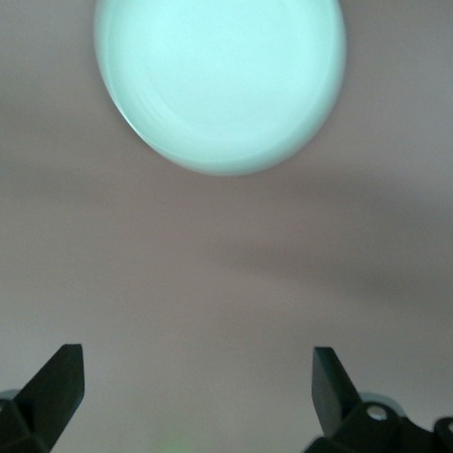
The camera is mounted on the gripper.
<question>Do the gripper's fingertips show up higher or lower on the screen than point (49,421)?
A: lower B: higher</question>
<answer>B</answer>
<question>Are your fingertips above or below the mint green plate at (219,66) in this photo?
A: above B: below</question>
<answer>B</answer>
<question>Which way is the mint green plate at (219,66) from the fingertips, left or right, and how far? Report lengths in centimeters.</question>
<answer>Right: 0.5 cm</answer>
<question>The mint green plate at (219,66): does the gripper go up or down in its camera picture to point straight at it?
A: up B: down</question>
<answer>A</answer>
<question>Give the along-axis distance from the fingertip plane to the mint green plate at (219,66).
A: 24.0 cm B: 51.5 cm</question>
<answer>A</answer>
